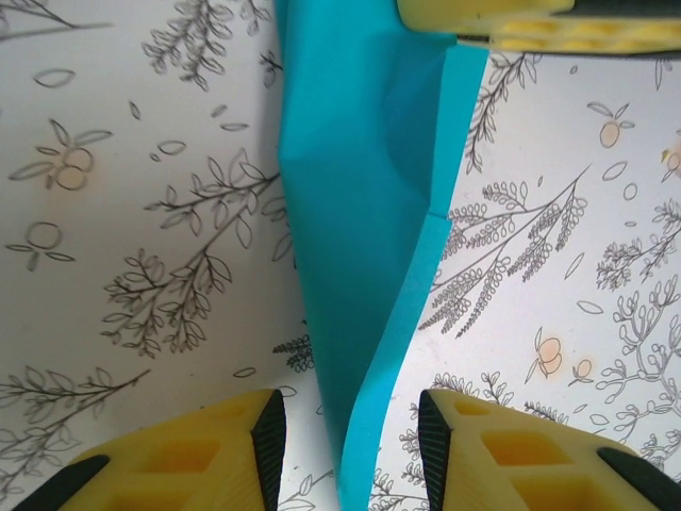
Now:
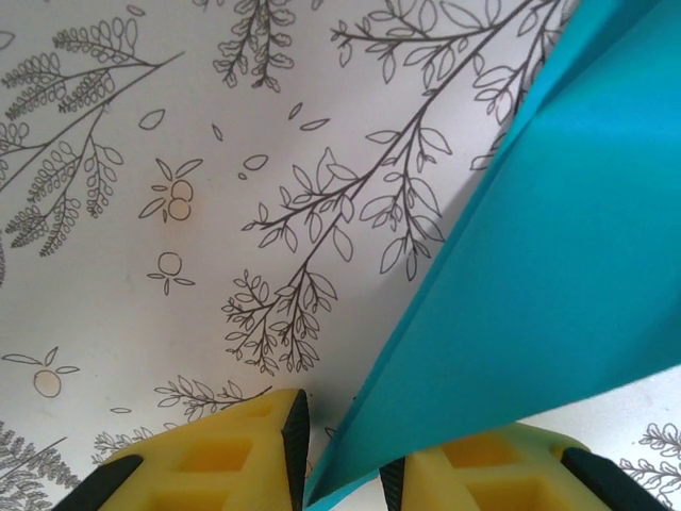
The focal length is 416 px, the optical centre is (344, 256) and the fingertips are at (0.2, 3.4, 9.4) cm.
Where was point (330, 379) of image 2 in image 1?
[213, 357]
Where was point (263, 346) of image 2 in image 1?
[147, 328]
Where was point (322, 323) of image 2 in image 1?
[214, 303]
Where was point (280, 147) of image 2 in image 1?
[199, 139]
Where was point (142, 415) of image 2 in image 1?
out of view
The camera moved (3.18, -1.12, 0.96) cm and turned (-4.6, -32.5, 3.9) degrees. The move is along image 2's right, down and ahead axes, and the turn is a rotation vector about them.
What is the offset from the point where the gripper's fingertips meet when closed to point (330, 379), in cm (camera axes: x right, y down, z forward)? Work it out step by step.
Same point in image 1: (213, 357)
Lens distortion: small
With the camera's turn undone = (213, 357) rotated by (4.6, 32.5, -3.9) degrees = (462, 321)
Parallax in x = 462 - 330 = 132 px
Pixels from centre = 462 - 344 = 118 px
Depth = (focal length · move right - pixels from centre · move ahead) / parallax = (416 · 3.18 - 118 · 0.96) / 132 = (1322.88 - 113.28) / 132 = 1209.6 / 132 = 9.2 cm
Right of the camera = (x - centre x) · depth / focal length = (330 - 344) · 9.2 / 416 = -0.3 cm
Down from the camera = (y - centre y) · depth / focal length = (379 - 256) · 9.2 / 416 = 2.7 cm
Offset = (right, down, depth) - fingertips = (-0.3, 2.7, 9.2) - (0.2, 3.4, 9.4) = (-0.5, -0.7, -0.2) cm
Would closing now pinch that exact spot? yes
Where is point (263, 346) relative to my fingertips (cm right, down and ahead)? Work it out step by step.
Same point in image 1: (147, 328)
Lens distortion: small
With the camera's turn undone = (147, 328) rotated by (4.6, 32.5, -3.9) degrees = (401, 293)
Parallax in x = 401 - 263 = 138 px
Pixels from centre = 401 - 344 = 57 px
Depth = (focal length · move right - pixels from centre · move ahead) / parallax = (416 · 3.18 - 57 · 0.96) / 138 = (1322.88 - 54.72) / 138 = 1268.16 / 138 = 9.2 cm
Right of the camera = (x - centre x) · depth / focal length = (263 - 344) · 9.2 / 416 = -1.8 cm
Down from the camera = (y - centre y) · depth / focal length = (346 - 256) · 9.2 / 416 = 2.0 cm
Offset = (right, down, depth) - fingertips = (-1.8, 2.0, 9.2) - (0.2, 3.4, 9.4) = (-2.0, -1.4, -0.2) cm
Would closing now pinch that exact spot? maybe
